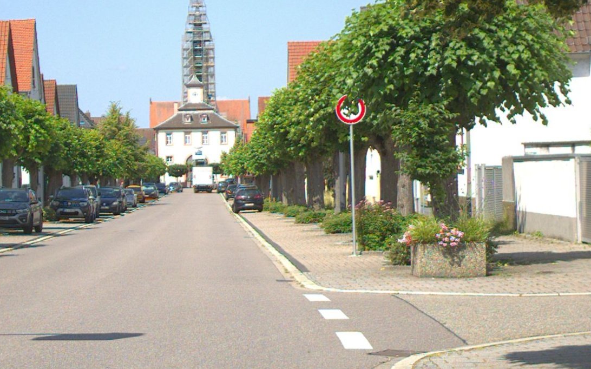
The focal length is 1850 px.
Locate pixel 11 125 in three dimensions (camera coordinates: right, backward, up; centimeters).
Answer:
(-910, -5906, 187)

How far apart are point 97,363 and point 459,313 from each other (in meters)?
6.63

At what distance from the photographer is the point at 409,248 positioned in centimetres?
3097

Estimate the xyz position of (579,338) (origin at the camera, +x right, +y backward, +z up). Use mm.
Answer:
(2651, -17414, -1432)

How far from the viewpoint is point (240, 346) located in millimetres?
16910

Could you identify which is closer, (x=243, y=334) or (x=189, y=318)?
(x=243, y=334)

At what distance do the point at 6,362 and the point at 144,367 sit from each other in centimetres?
124

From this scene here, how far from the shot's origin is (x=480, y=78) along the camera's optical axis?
28.4m

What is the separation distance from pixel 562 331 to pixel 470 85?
434 inches

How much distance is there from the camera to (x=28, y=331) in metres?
18.4

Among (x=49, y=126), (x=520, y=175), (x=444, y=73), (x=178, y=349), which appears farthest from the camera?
(x=49, y=126)

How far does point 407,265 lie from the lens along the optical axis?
101ft

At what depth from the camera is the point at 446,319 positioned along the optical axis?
20.0 metres

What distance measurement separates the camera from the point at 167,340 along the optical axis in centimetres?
1747

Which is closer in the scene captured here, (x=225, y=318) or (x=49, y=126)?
(x=225, y=318)

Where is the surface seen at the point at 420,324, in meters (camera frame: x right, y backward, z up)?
(1.30, -19.35, -1.45)

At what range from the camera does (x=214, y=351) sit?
16.4 metres

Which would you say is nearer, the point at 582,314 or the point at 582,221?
the point at 582,314

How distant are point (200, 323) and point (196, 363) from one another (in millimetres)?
3880

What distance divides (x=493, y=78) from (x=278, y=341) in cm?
1184

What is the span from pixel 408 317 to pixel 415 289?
5.92m

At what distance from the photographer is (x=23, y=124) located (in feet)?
195

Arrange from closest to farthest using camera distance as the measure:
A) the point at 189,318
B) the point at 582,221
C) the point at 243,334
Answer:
the point at 243,334 → the point at 189,318 → the point at 582,221
